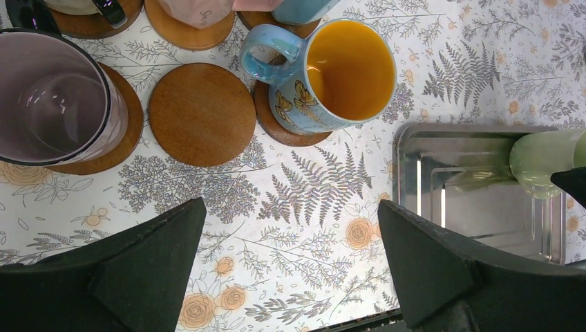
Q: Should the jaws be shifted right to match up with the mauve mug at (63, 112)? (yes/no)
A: no
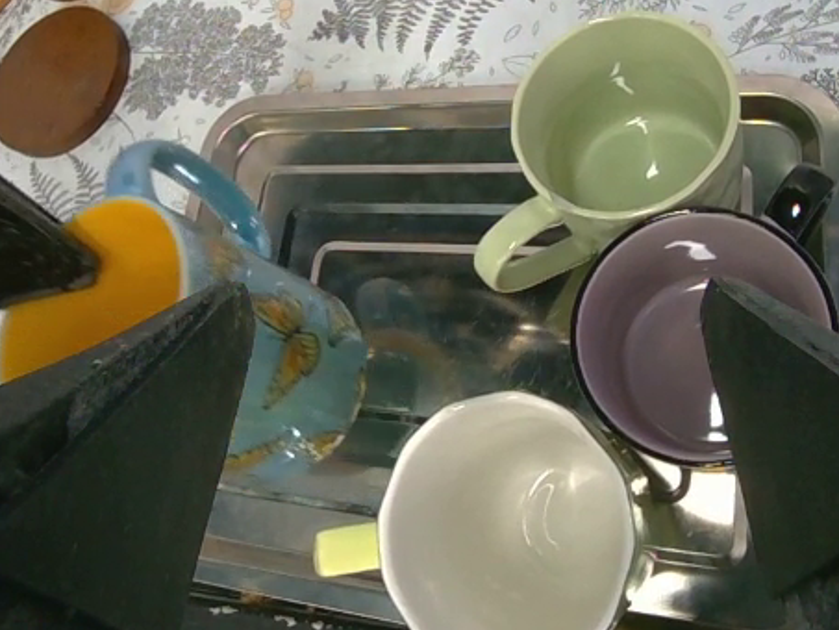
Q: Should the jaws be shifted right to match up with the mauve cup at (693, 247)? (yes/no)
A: yes
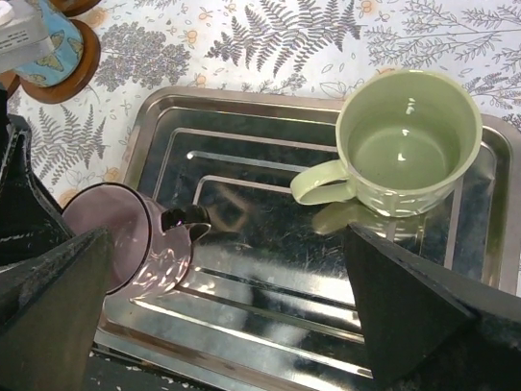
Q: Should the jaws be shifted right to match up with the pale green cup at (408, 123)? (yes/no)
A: yes
